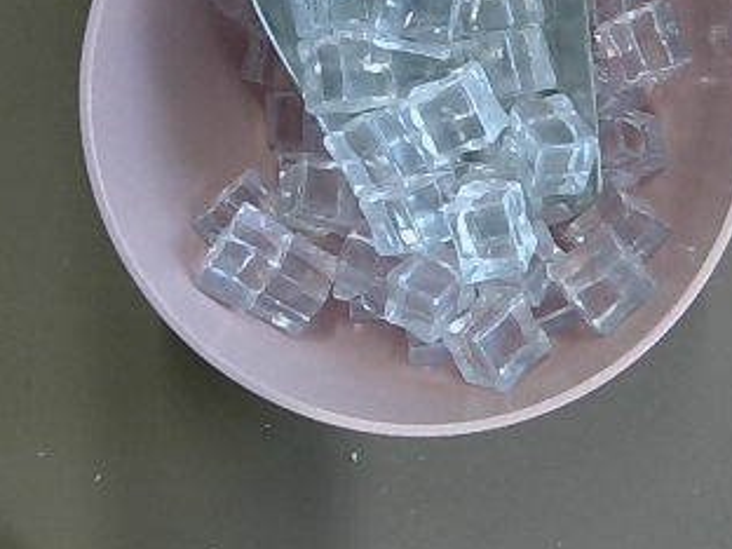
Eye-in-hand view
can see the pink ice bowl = YES.
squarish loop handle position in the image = No squarish loop handle in view.
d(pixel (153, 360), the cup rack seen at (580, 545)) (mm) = No cup rack visible.
